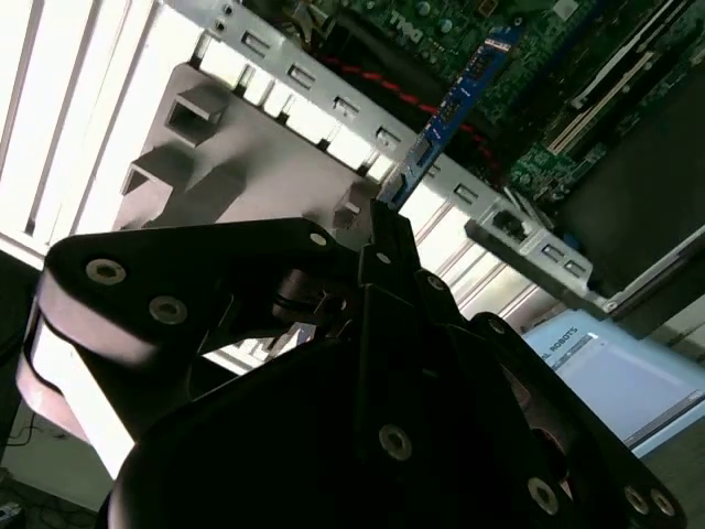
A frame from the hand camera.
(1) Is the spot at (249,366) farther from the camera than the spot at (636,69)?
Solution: Yes
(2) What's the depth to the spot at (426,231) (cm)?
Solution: The depth is 39.6 cm.
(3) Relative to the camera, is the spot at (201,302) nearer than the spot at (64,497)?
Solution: Yes
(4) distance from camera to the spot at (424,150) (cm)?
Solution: 16.4 cm, roughly.
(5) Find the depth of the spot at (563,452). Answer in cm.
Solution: Around 9.9 cm.
